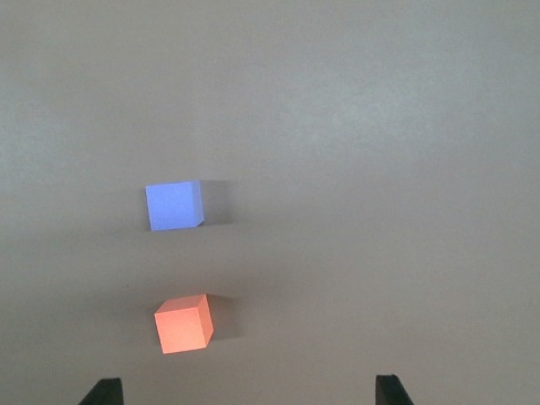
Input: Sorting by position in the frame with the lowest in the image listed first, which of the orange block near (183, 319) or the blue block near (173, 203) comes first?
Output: The orange block.
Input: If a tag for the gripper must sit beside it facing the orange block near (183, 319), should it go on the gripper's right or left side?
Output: Left.
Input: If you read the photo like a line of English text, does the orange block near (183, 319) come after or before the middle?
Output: Before.
